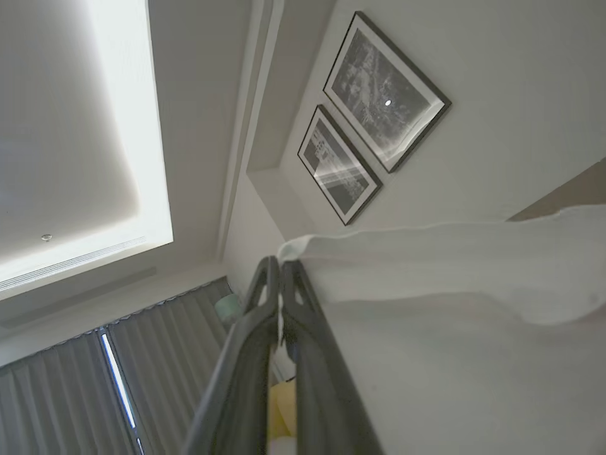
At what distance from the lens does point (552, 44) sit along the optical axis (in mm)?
936

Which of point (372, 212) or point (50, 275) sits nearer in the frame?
point (372, 212)

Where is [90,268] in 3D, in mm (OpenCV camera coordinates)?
(-1916, 365, 2589)

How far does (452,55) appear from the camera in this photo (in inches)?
45.95

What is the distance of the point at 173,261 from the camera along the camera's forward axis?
3295 mm

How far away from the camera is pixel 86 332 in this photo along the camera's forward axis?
2926mm

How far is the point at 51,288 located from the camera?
2.53 meters

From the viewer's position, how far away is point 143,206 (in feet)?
8.38

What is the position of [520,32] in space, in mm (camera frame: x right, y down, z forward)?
(669, -600, 989)

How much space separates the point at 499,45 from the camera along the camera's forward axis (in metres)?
1.04

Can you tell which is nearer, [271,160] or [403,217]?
[403,217]

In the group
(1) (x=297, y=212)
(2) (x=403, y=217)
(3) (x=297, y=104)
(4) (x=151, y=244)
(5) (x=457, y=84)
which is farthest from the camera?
(4) (x=151, y=244)

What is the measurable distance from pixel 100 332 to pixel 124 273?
0.73 meters

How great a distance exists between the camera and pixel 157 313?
3.31m

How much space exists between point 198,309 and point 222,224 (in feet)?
3.83

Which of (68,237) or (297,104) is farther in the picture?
(68,237)

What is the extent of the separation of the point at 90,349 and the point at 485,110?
3747 millimetres

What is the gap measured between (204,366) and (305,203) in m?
2.19

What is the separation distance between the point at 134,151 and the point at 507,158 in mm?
2092

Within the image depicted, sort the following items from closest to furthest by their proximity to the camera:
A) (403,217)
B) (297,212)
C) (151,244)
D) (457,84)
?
(457,84) → (403,217) → (297,212) → (151,244)

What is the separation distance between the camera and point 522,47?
3.274 ft

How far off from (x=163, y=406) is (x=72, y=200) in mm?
2175

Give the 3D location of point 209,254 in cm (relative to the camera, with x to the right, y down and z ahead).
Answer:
(-112.3, 32.8, 359.9)
